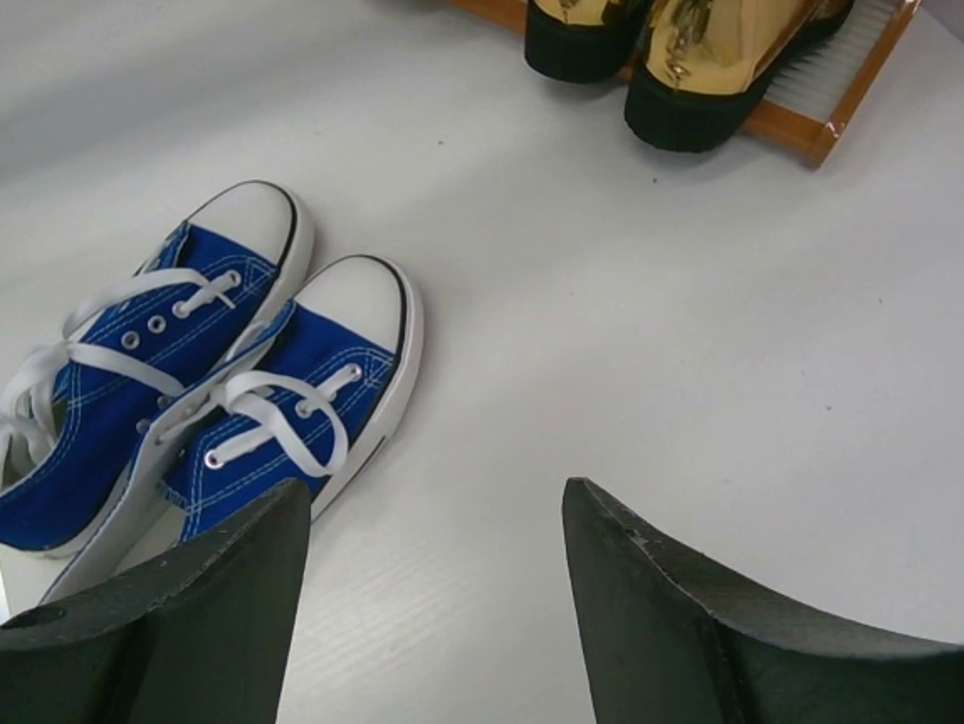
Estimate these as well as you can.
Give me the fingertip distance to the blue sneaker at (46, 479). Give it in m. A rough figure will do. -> 0.25 m.
